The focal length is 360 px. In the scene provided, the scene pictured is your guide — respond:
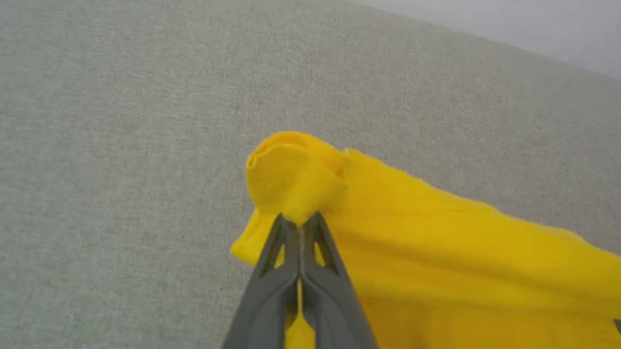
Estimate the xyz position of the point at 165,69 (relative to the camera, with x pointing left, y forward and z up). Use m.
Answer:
(0.103, 0.249, 0.074)

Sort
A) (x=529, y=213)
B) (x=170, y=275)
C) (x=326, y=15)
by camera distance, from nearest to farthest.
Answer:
(x=170, y=275)
(x=529, y=213)
(x=326, y=15)

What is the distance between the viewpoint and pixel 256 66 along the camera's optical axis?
268 mm

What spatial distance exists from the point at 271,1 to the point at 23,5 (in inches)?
7.85

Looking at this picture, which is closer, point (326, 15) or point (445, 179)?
point (445, 179)

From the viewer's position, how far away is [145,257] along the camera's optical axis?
180mm

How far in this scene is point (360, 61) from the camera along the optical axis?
0.968ft

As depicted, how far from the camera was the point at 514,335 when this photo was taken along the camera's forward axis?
19.1cm

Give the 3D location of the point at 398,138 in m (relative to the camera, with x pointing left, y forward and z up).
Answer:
(-0.062, 0.254, 0.026)

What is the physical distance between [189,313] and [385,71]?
0.756ft

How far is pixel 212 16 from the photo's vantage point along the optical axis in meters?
0.294

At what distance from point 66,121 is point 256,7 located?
0.183 m

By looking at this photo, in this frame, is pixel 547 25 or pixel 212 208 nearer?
pixel 212 208

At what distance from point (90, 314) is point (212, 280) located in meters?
0.057

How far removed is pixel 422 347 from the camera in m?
0.179

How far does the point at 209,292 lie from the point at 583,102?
37.2cm

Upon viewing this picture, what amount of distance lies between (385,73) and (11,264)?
0.275 m

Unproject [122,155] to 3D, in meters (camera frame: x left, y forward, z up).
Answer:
(0.111, 0.207, 0.011)

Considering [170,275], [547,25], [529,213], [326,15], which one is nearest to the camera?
[170,275]

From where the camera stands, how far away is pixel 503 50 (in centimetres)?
35.5

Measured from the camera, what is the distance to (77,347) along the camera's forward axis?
0.158 metres

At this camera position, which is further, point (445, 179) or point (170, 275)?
point (445, 179)

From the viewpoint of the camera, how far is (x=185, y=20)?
0.932 feet
